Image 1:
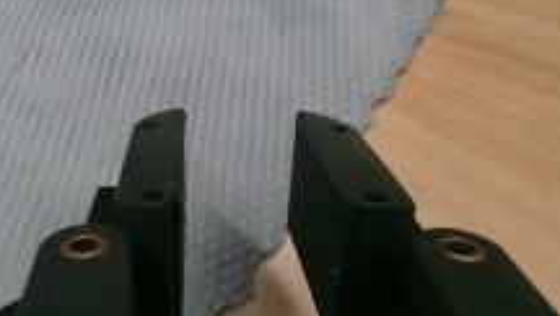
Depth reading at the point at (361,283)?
3.2 inches

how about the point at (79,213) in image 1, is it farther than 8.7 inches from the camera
no

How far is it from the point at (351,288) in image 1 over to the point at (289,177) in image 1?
2.2 inches

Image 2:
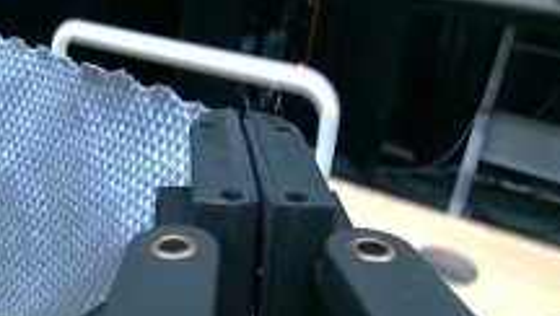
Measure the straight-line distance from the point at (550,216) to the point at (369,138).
25.9 inches

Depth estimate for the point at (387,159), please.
84.9 inches

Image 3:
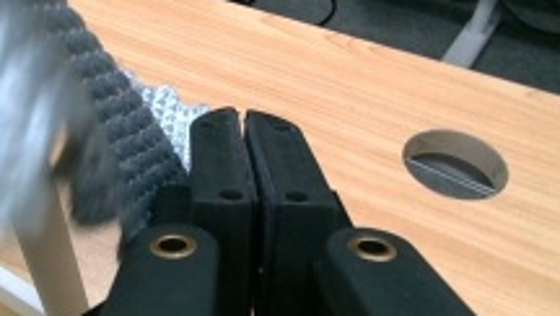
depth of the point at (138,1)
15.4 inches

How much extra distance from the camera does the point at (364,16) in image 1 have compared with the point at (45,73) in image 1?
1.0 inches

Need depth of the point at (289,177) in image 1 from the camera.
5.3 inches

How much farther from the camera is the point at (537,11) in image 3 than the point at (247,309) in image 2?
62.1 inches

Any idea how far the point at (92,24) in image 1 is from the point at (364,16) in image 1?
3.1 inches

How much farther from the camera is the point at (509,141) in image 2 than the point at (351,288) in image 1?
61.1 inches

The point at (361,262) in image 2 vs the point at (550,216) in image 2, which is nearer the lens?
the point at (361,262) in image 2

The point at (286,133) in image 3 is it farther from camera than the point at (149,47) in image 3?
no

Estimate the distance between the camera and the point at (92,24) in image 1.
6.1 inches

